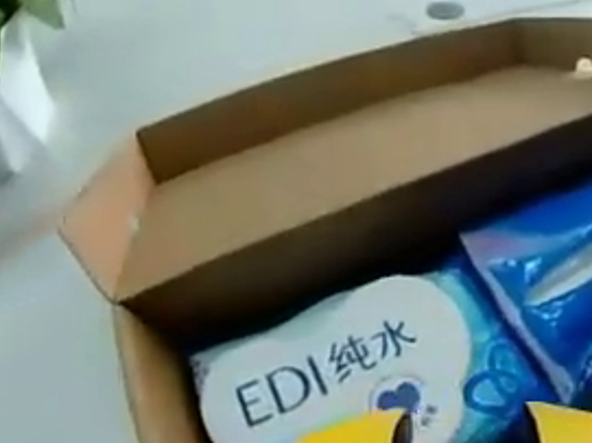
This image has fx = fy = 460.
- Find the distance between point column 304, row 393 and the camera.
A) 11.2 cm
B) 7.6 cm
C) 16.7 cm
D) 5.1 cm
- C
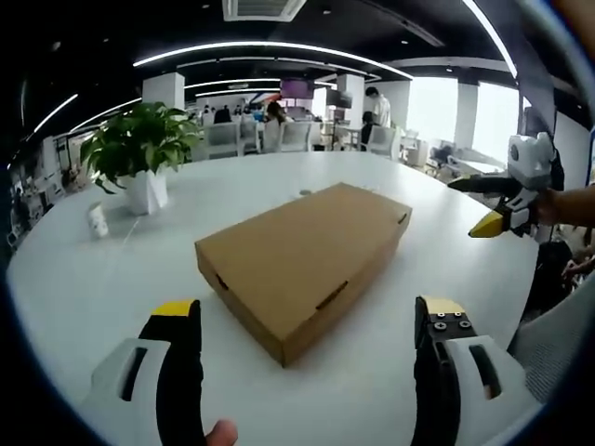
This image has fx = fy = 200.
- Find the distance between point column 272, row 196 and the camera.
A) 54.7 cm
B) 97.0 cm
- A
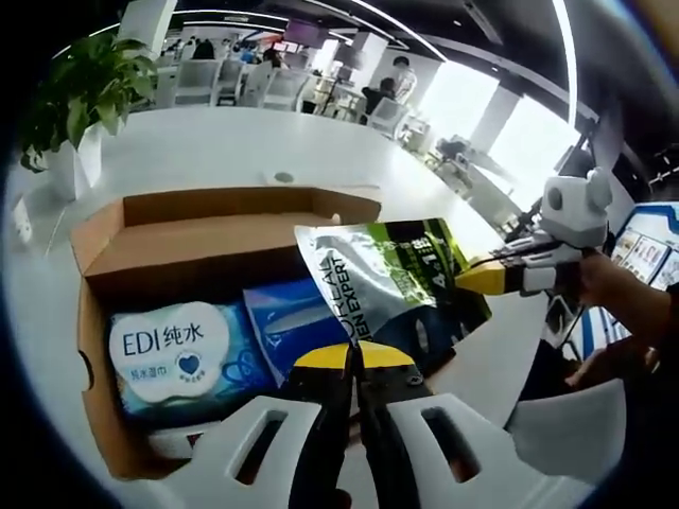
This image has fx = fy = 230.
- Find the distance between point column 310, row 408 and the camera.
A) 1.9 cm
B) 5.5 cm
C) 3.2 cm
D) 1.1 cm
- B
